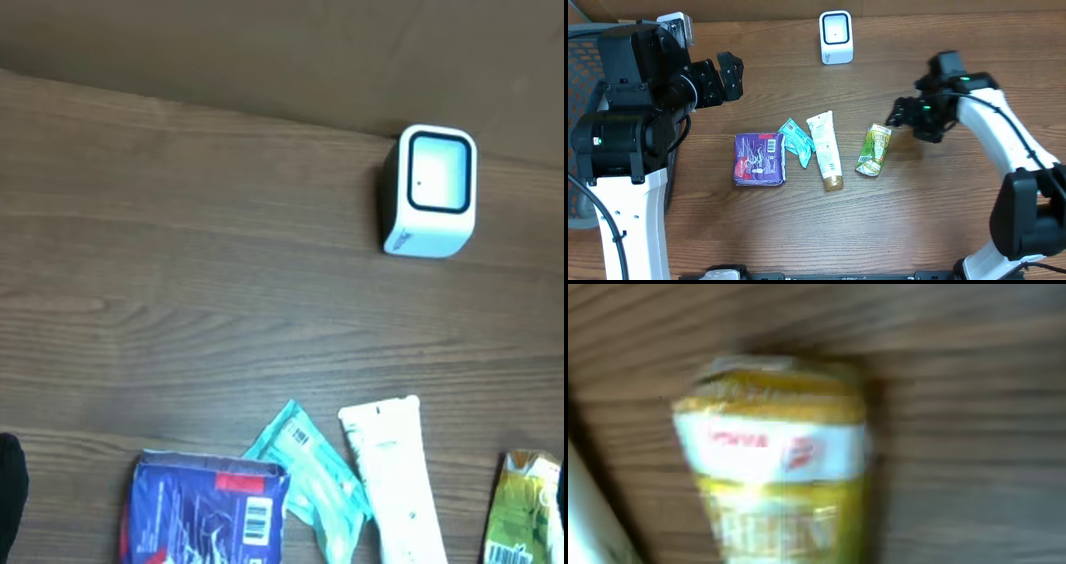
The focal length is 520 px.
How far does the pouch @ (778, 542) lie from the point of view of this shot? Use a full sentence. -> The distance from the camera to the pouch @ (778, 542) is 6 inches.
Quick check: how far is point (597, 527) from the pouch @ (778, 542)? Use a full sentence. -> The estimated distance from the pouch @ (778, 542) to point (597, 527) is 5 inches.
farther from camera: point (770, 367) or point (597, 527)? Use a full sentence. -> Between point (770, 367) and point (597, 527), the more distant from the lens is point (597, 527).
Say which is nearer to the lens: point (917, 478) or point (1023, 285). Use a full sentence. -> Of point (917, 478) and point (1023, 285), the shallower in depth is point (1023, 285).
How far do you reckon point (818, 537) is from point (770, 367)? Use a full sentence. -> Point (770, 367) lies at a distance from point (818, 537) of about 2 inches.
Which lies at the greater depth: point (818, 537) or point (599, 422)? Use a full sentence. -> Of point (818, 537) and point (599, 422), the more remote from the camera is point (599, 422).
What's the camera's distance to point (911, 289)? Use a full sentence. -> In this image, the depth of point (911, 289) is roughly 6 inches.
